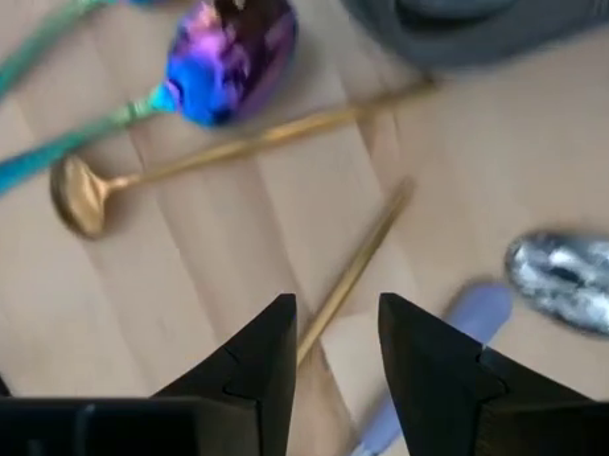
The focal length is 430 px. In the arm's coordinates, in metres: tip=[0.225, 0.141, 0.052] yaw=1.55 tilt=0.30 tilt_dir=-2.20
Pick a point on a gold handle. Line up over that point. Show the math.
Gold handle: pixel (366, 253)
Spot straight below the gripper: (368, 252)
Error right in the image ≈ -0.001 m
Error up in the image ≈ 0.000 m
Image right, in the arm's axes = (cos(yaw), sin(yaw)) = (cos(1.55), sin(1.55)) = (0.021, 1.000)
Image up, in the arm's axes = (-sin(yaw), cos(yaw)) = (-1.000, 0.021)
Move = error right × image right + error up × image up = -0.001 × (0.021, 1.000) + 0.000 × (-1.000, 0.021) = (0.000, -0.001) m
Goal = tip + move = (0.225, 0.141) + (0.000, -0.001) = (0.225, 0.140) m
Length of the move = √(0.000² + (-0.001)²) = 0.001 m
Lined up to begin with (within 0.02 m)? 0.001 < 0.02, so yes
